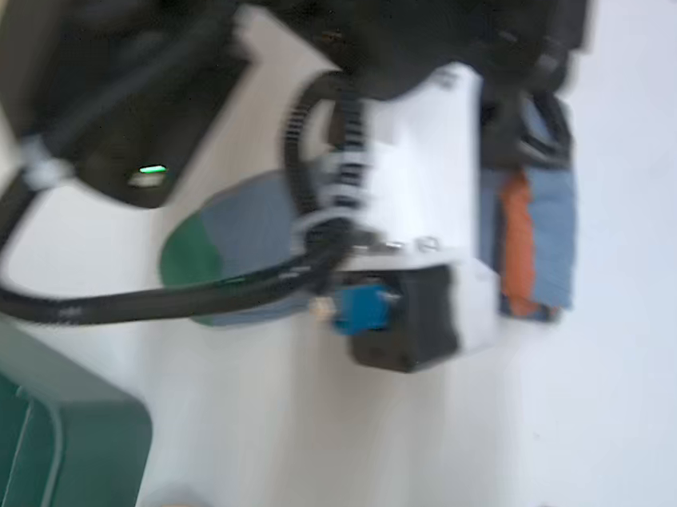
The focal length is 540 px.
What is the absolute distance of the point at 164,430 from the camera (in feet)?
1.22

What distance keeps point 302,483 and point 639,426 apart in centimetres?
17.6

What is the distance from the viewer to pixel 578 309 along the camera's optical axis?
26.4 cm

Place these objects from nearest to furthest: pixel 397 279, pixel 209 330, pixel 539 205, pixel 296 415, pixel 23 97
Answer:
pixel 23 97, pixel 397 279, pixel 539 205, pixel 296 415, pixel 209 330

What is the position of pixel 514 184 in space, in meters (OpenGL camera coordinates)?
(0.079, 0.030, -0.253)

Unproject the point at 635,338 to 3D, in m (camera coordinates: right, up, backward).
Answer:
(0.130, -0.035, -0.252)

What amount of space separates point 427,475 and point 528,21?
0.683 feet

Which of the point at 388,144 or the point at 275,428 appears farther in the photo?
the point at 275,428

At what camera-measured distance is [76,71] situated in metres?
0.14

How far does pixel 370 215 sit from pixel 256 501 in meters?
0.22

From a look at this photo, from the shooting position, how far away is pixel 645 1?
0.889 ft

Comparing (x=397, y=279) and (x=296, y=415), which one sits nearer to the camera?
(x=397, y=279)

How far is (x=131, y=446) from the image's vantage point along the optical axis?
1.166 feet

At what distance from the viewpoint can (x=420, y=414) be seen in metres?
0.29

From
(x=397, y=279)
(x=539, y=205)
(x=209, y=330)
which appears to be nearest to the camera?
(x=397, y=279)

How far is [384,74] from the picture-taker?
181mm

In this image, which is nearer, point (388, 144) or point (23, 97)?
point (23, 97)

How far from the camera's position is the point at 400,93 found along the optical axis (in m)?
0.19

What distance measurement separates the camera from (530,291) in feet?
0.80

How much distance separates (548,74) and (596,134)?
11.9 cm

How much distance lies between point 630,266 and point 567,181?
45 millimetres

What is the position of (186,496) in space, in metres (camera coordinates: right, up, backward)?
(-0.104, -0.152, -0.354)

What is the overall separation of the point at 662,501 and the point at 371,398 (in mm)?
135
